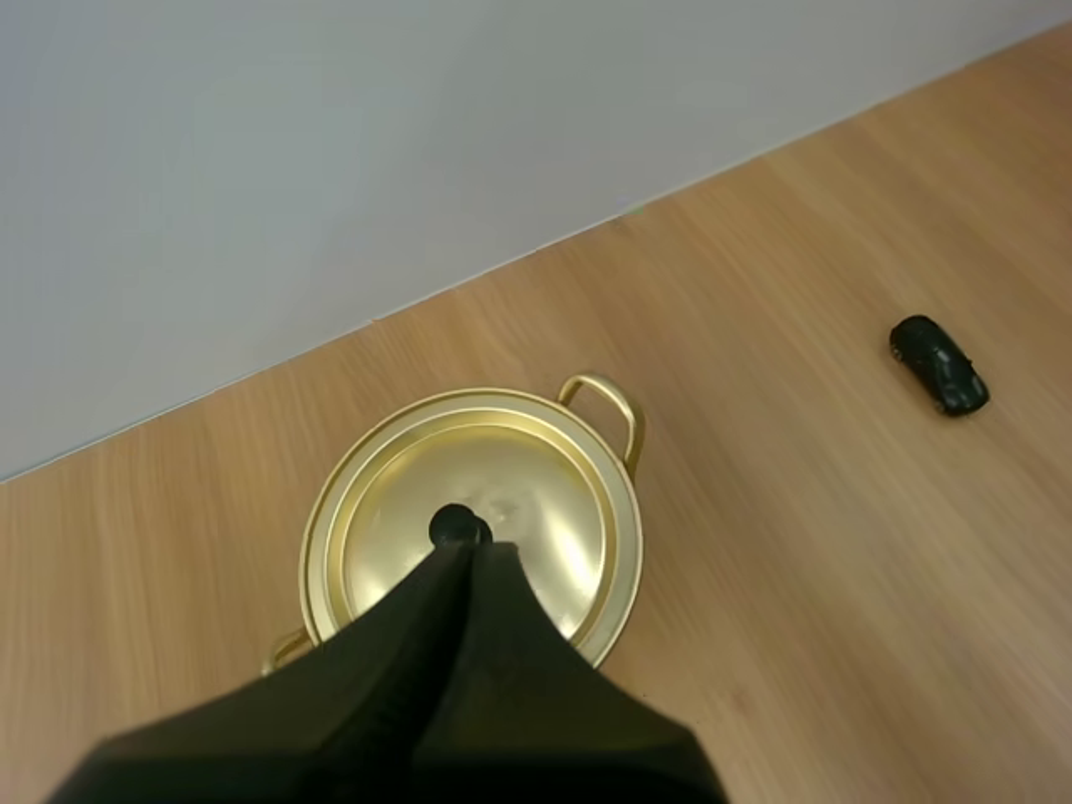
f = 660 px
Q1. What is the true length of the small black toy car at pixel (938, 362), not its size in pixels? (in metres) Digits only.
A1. 0.067

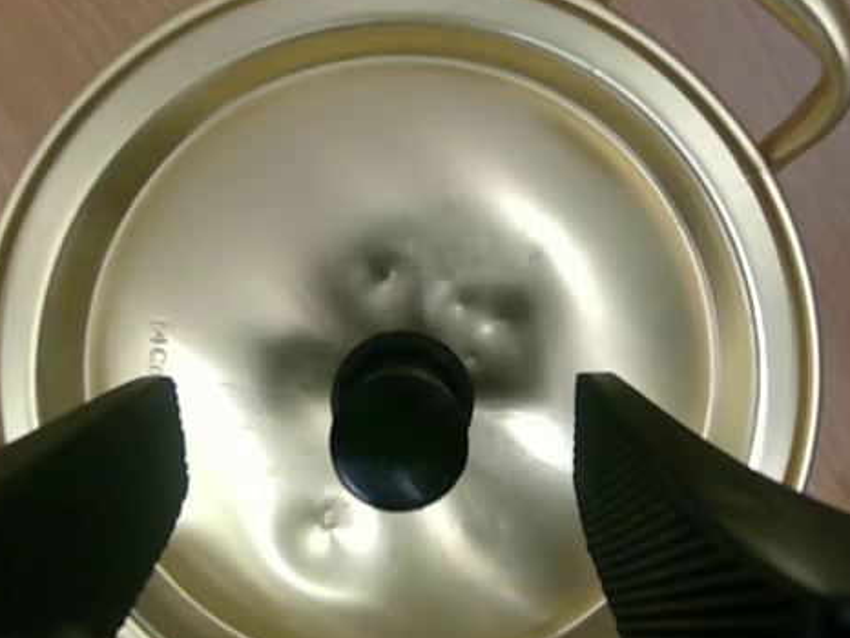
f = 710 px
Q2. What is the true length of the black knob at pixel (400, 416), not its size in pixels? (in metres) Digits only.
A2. 0.033

